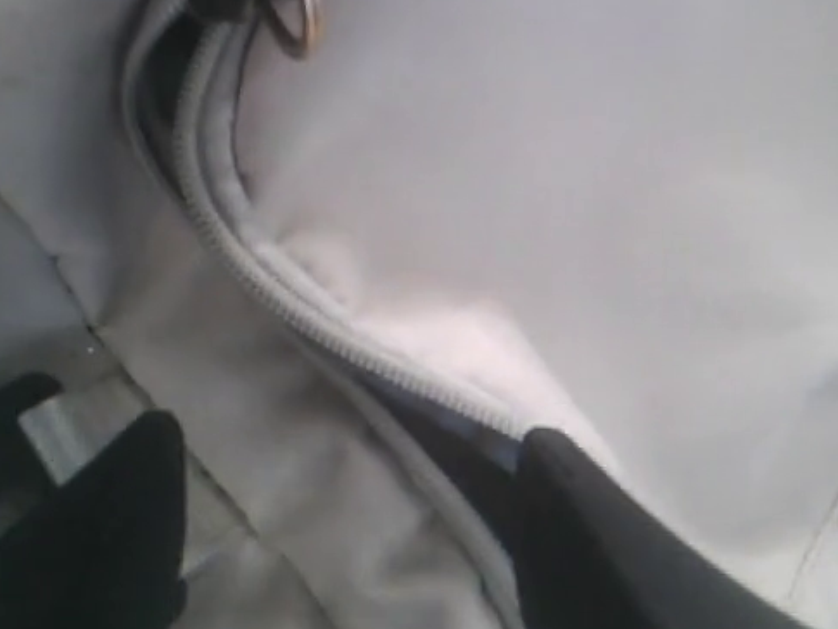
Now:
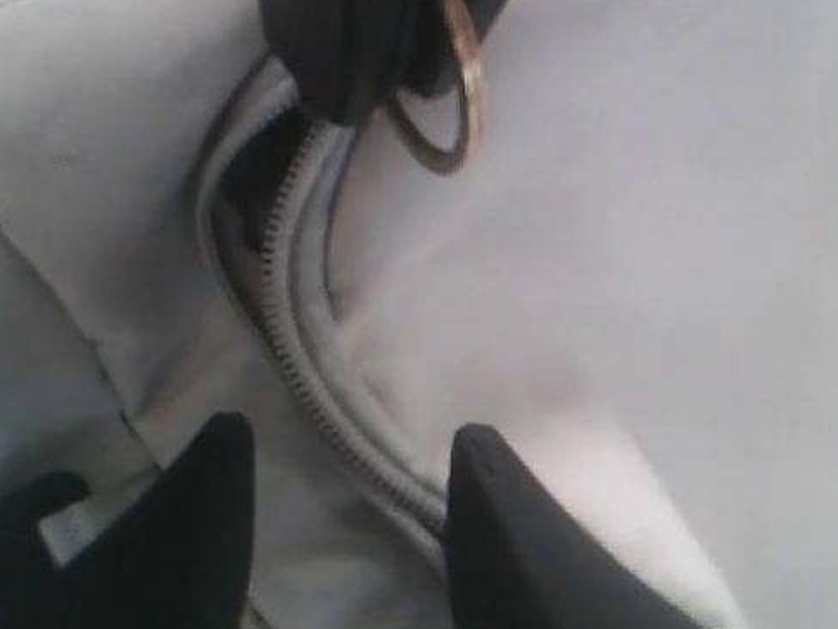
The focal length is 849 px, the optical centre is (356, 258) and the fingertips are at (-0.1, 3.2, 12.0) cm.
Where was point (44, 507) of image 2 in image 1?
[21, 403]
